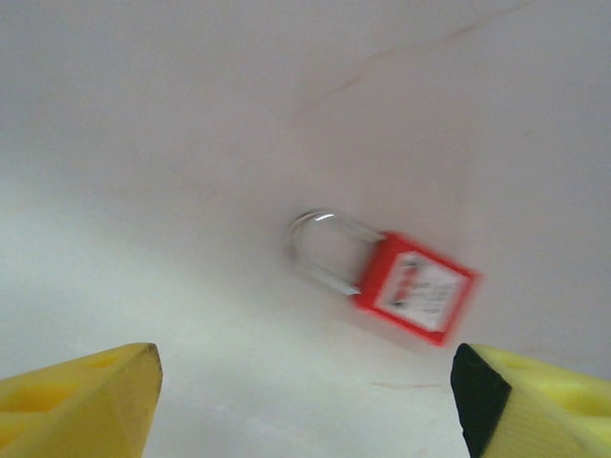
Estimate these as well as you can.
Depth to the red padlock at column 416, row 286, please.
A. 17.0 cm B. 27.3 cm
A
What's the range from the camera to the pale table at column 191, row 143?
A. 33.1 cm B. 18.1 cm
B
Depth reading at the point at column 102, row 114?
A. 10.3 cm B. 17.7 cm
B
Please tell me the depth of the point at column 576, row 52 as seen from the camera.
A. 19.2 cm B. 12.3 cm C. 30.1 cm D. 47.1 cm
A
Work out how far the point at column 489, row 72 is from the pale table at column 191, row 143.
A. 15.4 cm B. 30.7 cm C. 61.0 cm D. 7.7 cm
A
What's the distance to the point at column 452, row 288 from the camera position?
A. 7.9 cm B. 36.7 cm C. 17.1 cm
C
Tell me the distance between the camera and the point at column 221, row 47.
A. 18.0 cm B. 81.3 cm C. 38.3 cm
A
